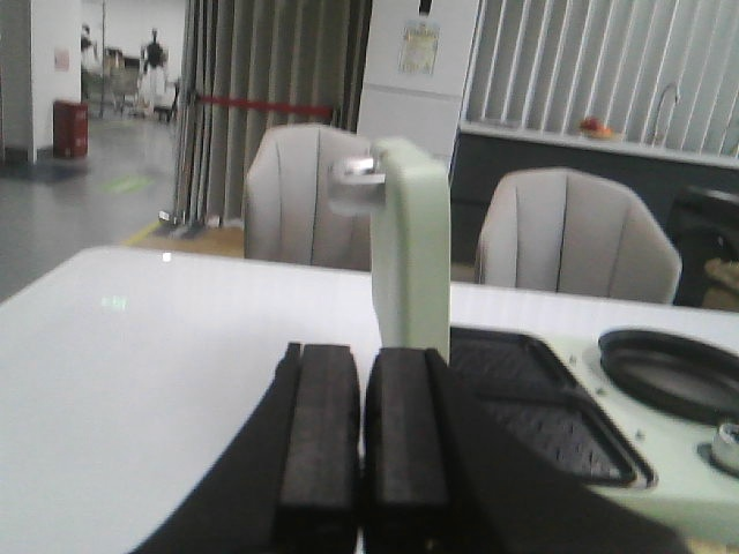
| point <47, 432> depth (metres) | 0.44 |
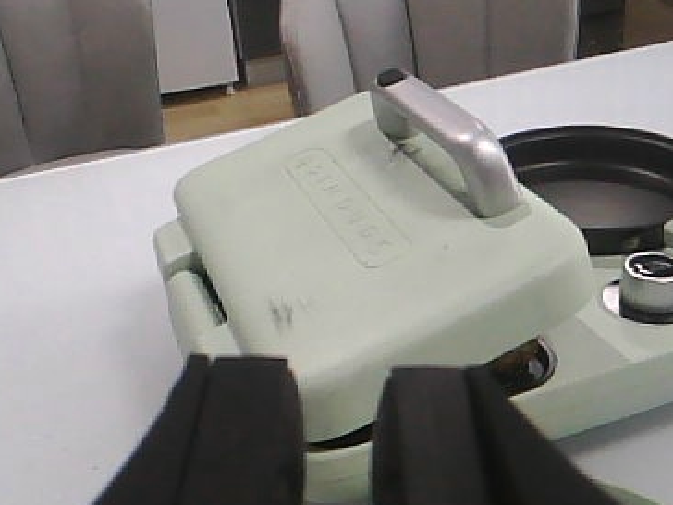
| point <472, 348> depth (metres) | 0.40 |
